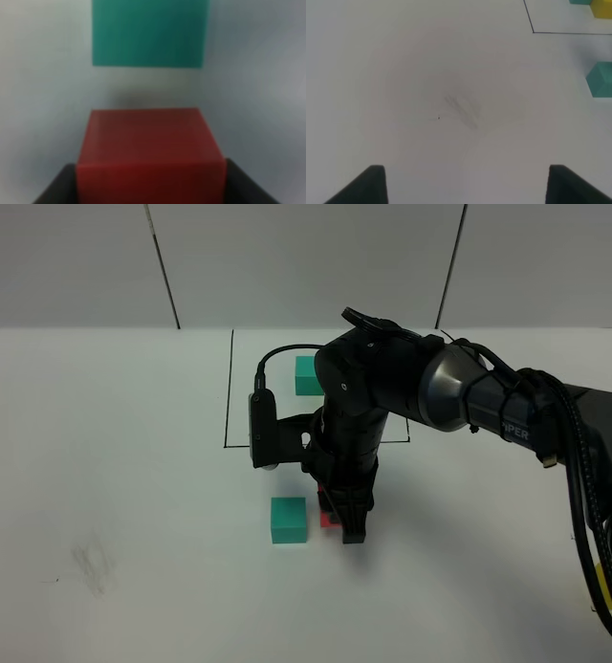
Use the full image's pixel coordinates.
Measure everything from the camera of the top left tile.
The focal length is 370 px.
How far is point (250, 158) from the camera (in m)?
0.191
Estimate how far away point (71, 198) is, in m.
0.101
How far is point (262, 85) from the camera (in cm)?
18.0
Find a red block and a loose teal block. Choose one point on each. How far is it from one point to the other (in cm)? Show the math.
Red block: pixel (150, 159), depth ~ 10.7 cm
Loose teal block: pixel (149, 5), depth ~ 16.2 cm
Difference across the image ~ 5.6 cm
Depth difference = 16.2 - 10.7 = 5.5 cm
Total distance = sqrt(difference across the image**2 + depth difference**2) = sqrt(5.6**2 + 5.5**2) = 7.8 cm
